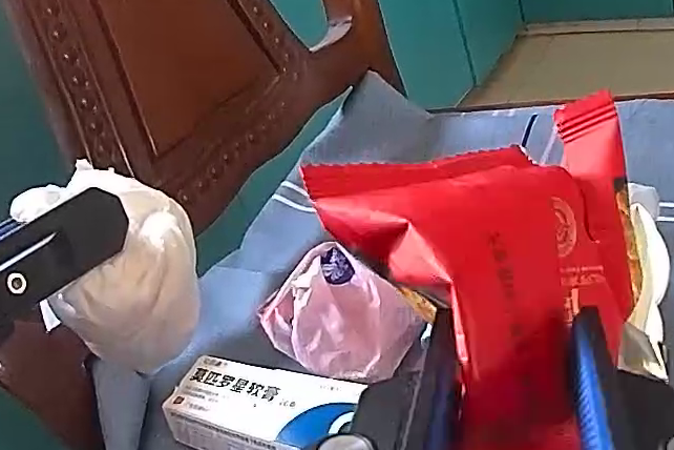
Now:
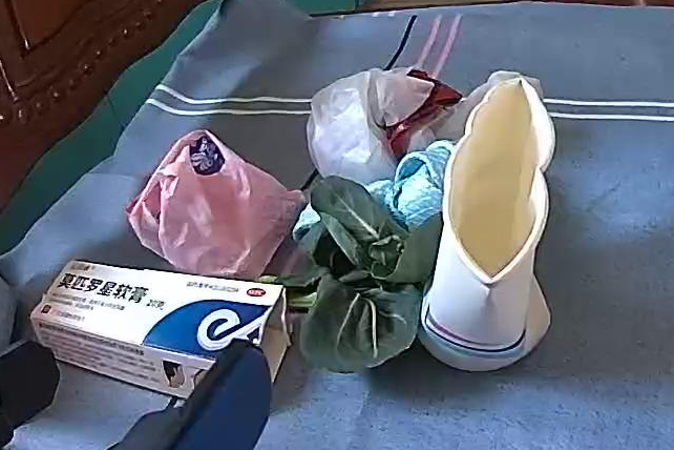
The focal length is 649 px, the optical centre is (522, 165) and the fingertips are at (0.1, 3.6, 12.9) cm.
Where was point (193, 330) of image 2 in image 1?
[324, 430]
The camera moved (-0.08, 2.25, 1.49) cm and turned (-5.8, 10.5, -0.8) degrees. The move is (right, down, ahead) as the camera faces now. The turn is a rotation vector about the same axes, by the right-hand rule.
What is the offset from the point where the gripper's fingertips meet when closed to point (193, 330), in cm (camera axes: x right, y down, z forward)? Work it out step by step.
In image 1: (324, 430)
Lens distortion: too large to triangulate
Depth by eye: about 23.1 cm
Right of the camera: about -13.2 cm
Down from the camera: about 6.6 cm
From the fingertips = (right, down, depth) - fingertips = (-13.2, 6.6, 23.1) - (0.1, 3.6, 12.9) = (-13.3, 3.0, 10.2) cm
Between the fingers? no
